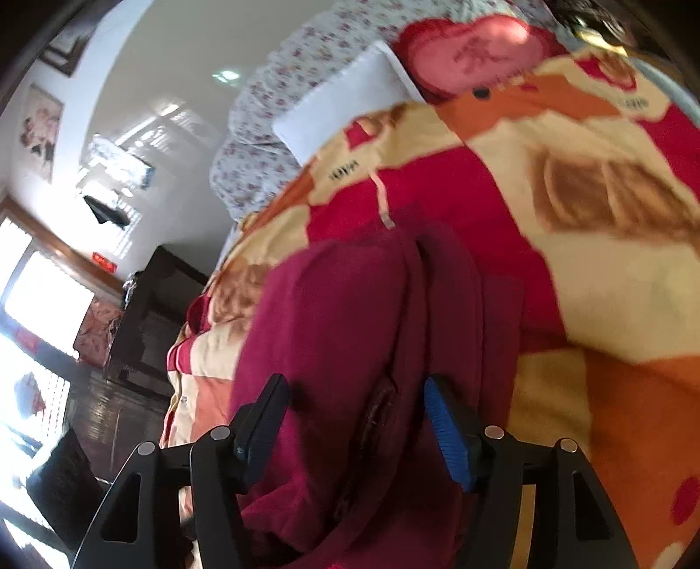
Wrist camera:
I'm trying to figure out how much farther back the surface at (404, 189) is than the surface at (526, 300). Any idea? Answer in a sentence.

Relative to the camera, the surface at (404, 189) is deeper than the surface at (526, 300) by 14.7cm.

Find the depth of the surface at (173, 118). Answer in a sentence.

The surface at (173, 118) is at a depth of 79.8cm.

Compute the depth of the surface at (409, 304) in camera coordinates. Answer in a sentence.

In this image, the depth of the surface at (409, 304) is roughly 12.8cm.

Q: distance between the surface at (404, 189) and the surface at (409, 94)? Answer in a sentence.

The vector from the surface at (404, 189) to the surface at (409, 94) has a length of 43.1cm.

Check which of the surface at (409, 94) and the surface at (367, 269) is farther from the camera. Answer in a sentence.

Comparing the surface at (367, 269) and the surface at (409, 94), the more distant object is the surface at (409, 94).

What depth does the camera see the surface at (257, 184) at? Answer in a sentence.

The scene depth at the surface at (257, 184) is 79.7cm.

